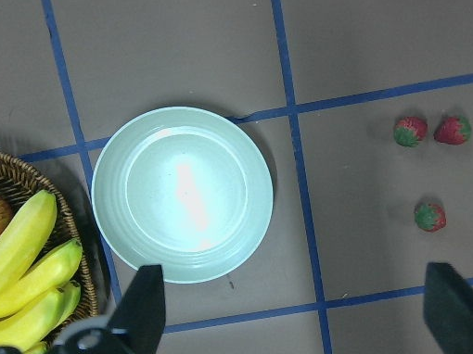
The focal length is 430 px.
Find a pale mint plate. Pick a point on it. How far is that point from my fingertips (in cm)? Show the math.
Where the fingertips would meet: at (293, 272), depth ~ 15.9 cm
Pale mint plate: at (182, 193), depth ~ 48.5 cm
Ahead = object depth - fingertip depth = 48.5 - 15.9 = 32.6 cm
Right of the fingertips ~ -10.1 cm
Down from the fingertips ~ -0.9 cm
Straight-line distance = sqrt(ahead**2 + right**2 + down**2) = sqrt(32.6**2 + (-10.1)**2 + (-0.9)**2) = 34.1 cm
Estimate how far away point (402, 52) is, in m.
0.462
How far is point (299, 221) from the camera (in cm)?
49.7
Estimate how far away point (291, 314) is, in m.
0.520
